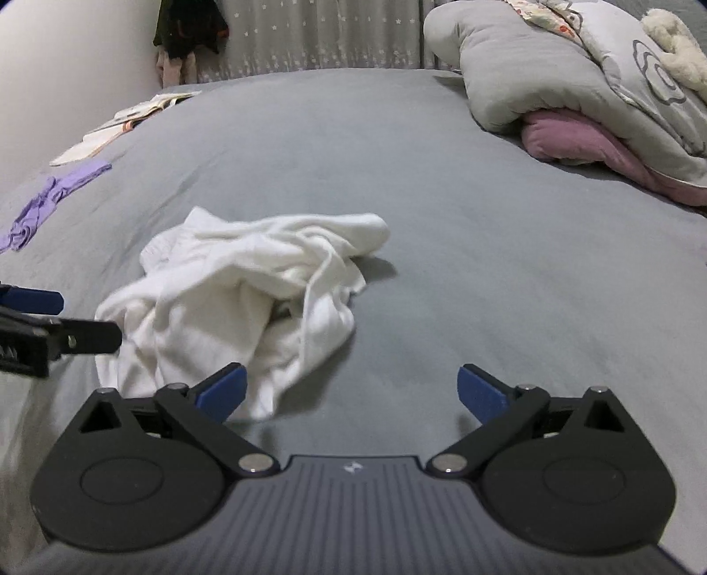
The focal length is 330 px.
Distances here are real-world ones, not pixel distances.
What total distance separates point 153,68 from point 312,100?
6.884 ft

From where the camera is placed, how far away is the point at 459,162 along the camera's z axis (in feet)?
1.336

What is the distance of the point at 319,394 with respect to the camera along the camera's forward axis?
0.181 metres

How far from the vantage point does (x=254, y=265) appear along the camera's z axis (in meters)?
0.173

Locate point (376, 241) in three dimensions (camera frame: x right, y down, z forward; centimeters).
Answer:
(1.5, -3.4, 23.8)

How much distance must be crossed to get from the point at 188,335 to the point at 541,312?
0.753ft

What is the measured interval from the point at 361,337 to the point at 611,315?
20.4 centimetres

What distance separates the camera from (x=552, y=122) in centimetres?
40.0

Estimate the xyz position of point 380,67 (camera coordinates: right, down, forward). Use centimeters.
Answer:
(17.3, -153.5, 190.7)

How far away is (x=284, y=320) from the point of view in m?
0.204

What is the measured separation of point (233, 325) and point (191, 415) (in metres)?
0.104

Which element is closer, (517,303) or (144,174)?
(517,303)

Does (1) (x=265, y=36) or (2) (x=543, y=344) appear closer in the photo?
(2) (x=543, y=344)

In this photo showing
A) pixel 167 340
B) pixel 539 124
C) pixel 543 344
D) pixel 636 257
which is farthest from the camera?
pixel 539 124

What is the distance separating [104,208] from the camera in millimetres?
382

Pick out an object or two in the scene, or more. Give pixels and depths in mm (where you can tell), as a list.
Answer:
- grey quilt (575, 80): 345 mm
- purple cloth (49, 199)

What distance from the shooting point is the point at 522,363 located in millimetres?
187

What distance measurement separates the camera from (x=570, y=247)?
0.269m
